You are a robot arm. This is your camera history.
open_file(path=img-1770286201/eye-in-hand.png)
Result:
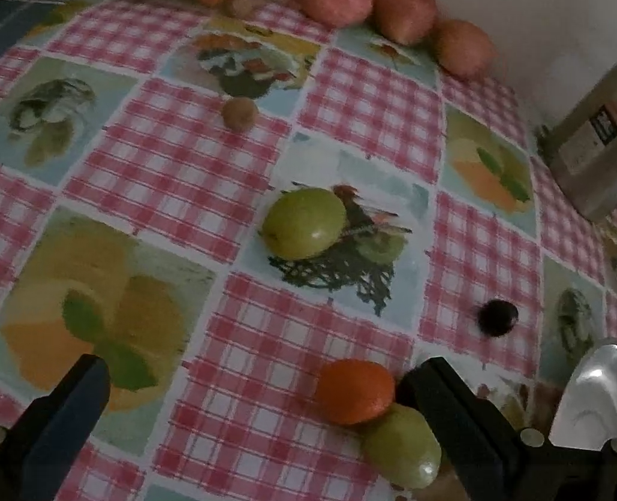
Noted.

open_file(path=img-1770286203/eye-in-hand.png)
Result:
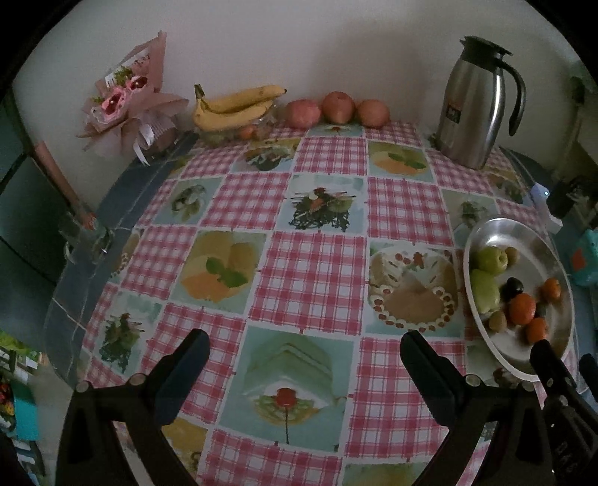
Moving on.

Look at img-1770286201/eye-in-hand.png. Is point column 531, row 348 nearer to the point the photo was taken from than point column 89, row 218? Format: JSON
{"answer": false}
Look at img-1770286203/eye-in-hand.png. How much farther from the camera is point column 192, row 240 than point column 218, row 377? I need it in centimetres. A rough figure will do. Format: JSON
{"answer_cm": 11}
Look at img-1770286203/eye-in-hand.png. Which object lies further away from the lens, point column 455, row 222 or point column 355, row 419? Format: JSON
{"answer": "point column 455, row 222"}
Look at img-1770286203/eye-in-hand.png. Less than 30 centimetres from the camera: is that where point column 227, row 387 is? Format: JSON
{"answer": true}
